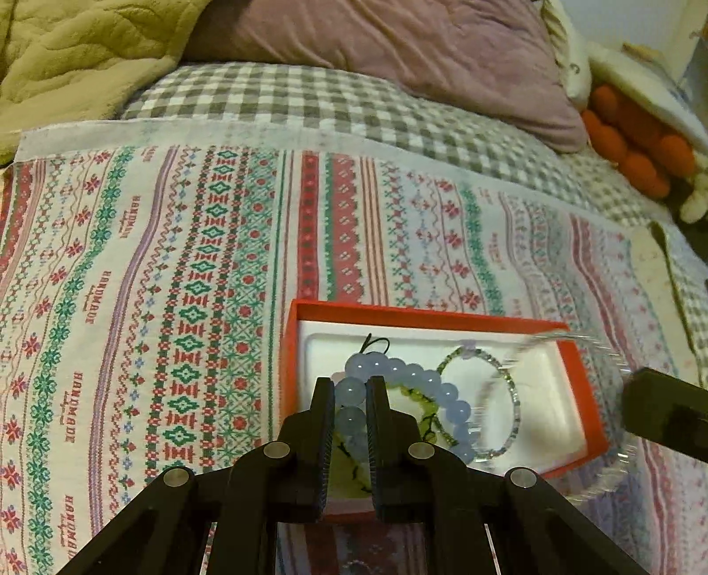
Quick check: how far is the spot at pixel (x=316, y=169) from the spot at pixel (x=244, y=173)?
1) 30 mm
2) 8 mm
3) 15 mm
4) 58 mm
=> 4) 58 mm
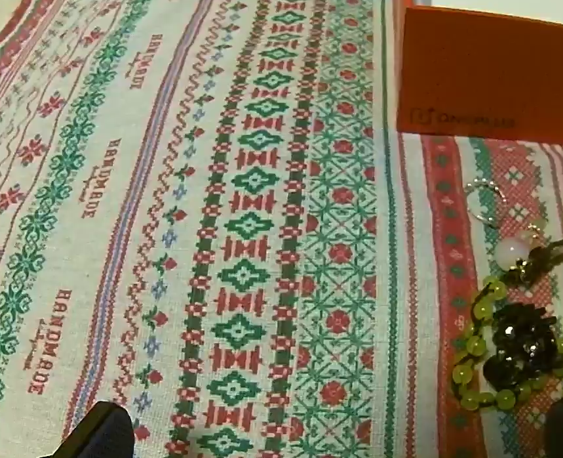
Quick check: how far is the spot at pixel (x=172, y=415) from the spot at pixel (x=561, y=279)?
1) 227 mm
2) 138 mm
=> 2) 138 mm
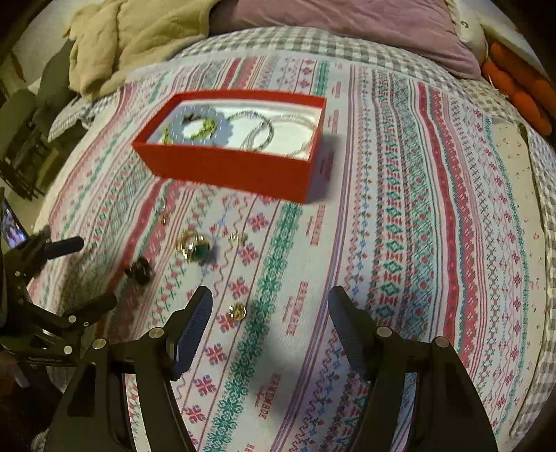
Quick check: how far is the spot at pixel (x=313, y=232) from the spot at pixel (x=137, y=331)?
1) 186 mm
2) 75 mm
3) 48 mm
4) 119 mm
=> 1) 186 mm
